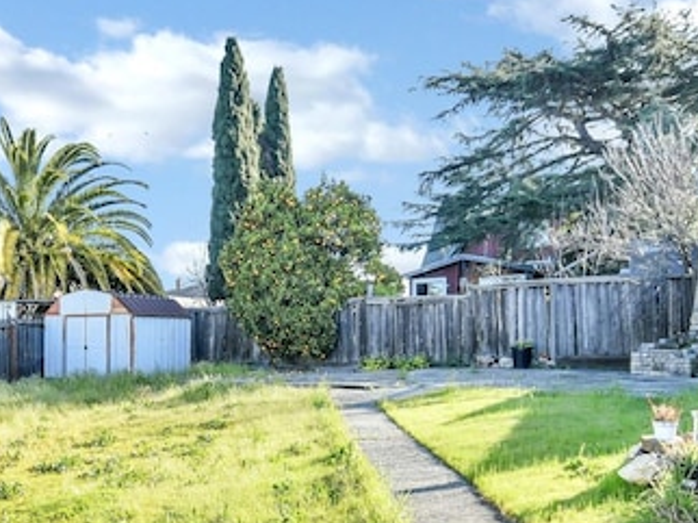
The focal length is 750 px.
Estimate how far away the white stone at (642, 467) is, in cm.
474.6
